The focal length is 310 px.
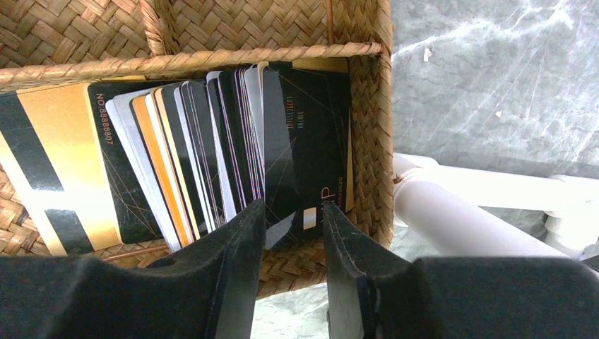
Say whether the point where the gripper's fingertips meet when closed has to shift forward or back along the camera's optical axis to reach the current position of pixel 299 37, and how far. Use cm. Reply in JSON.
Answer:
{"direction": "forward", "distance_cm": 2.1}

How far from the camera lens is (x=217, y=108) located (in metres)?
0.148

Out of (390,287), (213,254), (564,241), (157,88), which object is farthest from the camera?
(564,241)

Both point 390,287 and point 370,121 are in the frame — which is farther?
point 370,121

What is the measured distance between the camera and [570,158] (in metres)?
0.255

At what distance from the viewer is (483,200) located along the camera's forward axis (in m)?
0.209

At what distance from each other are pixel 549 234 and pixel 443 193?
19.9 centimetres

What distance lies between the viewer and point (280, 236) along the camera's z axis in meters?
0.170

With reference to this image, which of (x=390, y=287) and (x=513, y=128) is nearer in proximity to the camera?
(x=390, y=287)

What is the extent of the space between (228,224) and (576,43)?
27.5 centimetres

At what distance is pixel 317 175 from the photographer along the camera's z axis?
171 millimetres

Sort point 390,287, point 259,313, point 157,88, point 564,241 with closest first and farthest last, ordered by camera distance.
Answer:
point 390,287 < point 157,88 < point 259,313 < point 564,241

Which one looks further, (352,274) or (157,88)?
(157,88)

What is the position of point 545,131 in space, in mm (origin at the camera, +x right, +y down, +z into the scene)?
(189, -29, 238)

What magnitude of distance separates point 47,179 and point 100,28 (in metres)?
0.078

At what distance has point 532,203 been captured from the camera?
225 millimetres

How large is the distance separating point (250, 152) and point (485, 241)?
0.364 feet

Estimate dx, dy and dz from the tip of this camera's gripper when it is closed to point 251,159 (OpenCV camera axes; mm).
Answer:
(-22, -23, 9)

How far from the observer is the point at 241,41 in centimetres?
16.2

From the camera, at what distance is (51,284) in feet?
0.103

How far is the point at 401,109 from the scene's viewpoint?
7.80 inches

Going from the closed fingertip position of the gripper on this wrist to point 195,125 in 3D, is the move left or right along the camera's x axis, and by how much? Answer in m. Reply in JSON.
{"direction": "left", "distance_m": 0.047}

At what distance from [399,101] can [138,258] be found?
181 mm

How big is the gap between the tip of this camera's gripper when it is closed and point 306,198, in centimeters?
2.4

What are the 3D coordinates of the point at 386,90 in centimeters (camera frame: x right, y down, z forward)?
(3.6, -3.5, 13.7)

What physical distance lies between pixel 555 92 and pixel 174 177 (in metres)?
0.273

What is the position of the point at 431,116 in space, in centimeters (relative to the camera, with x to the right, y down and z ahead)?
(8.5, -3.5, 20.6)
